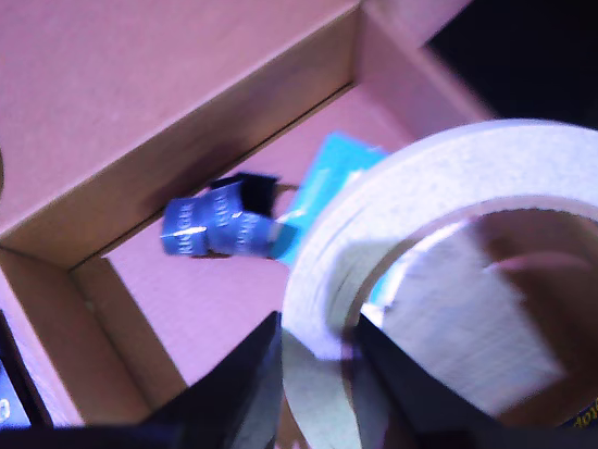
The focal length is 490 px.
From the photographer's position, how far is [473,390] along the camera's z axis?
0.247m

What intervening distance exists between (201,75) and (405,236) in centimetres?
15.3

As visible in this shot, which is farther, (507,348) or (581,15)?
(581,15)

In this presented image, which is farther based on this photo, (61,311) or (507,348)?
(507,348)

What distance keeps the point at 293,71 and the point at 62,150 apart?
11.3cm

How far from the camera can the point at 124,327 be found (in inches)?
10.22

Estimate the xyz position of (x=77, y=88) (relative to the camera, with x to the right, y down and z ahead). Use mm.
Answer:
(-103, -64, 233)

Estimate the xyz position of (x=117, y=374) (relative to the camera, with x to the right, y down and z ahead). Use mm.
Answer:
(-85, 71, 237)

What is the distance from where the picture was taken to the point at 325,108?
292 mm

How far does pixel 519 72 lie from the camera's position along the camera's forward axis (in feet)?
0.957

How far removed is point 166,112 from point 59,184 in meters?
0.055

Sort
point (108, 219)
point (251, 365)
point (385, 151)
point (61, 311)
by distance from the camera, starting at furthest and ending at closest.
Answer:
point (385, 151)
point (108, 219)
point (61, 311)
point (251, 365)

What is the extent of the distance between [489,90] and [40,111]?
9.40 inches

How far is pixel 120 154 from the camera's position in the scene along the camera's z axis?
0.711 ft

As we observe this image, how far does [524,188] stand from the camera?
106mm

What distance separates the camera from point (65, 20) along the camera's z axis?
25.3 centimetres

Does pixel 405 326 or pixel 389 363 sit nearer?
pixel 389 363

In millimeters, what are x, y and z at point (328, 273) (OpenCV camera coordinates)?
(7, 12, 118)

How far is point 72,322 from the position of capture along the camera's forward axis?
0.229 meters

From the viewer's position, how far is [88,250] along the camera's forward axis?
0.854 feet

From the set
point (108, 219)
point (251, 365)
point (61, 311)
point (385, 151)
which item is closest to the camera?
point (251, 365)

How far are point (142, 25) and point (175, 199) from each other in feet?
0.297

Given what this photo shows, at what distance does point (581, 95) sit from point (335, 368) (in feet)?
0.826
